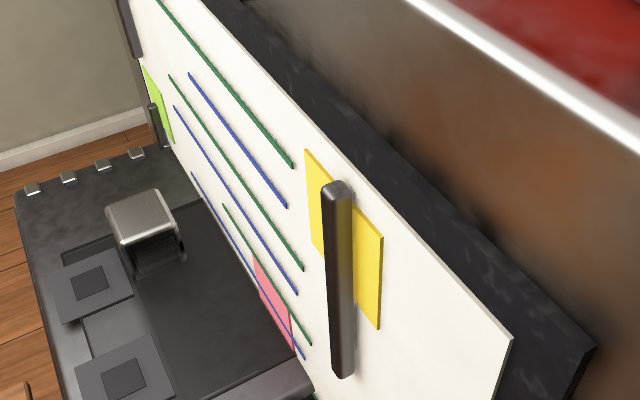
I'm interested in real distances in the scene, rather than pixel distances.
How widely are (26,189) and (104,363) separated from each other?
872 mm

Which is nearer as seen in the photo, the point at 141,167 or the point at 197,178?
the point at 197,178

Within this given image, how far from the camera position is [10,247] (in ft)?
10.84

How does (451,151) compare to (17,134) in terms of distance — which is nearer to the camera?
(451,151)

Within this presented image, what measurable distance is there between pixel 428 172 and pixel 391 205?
8.5cm

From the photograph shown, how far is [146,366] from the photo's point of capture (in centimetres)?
162.9

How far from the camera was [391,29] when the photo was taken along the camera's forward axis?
0.65 metres

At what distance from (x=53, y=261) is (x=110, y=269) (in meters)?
0.22

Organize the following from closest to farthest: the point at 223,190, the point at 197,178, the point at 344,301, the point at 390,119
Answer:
the point at 390,119 < the point at 344,301 < the point at 223,190 < the point at 197,178

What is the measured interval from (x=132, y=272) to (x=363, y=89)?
1.30m

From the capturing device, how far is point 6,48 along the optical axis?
11.178ft

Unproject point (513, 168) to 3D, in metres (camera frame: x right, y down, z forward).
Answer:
(0.178, -0.029, 0.549)

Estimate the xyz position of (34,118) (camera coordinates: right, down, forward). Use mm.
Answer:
(-1786, -510, 3738)

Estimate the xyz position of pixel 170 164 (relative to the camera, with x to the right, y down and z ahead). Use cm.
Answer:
(-56.9, -13.5, 227.6)

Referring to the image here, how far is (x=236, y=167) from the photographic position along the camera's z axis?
1.44 m

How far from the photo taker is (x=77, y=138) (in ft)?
12.76

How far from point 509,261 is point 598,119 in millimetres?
195

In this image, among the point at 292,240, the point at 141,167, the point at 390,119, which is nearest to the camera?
the point at 390,119

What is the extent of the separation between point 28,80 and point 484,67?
3635 millimetres

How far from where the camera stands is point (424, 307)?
2.527ft

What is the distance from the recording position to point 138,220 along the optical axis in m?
1.80

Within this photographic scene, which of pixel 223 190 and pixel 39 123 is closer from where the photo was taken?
pixel 223 190

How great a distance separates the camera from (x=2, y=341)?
2.87 metres
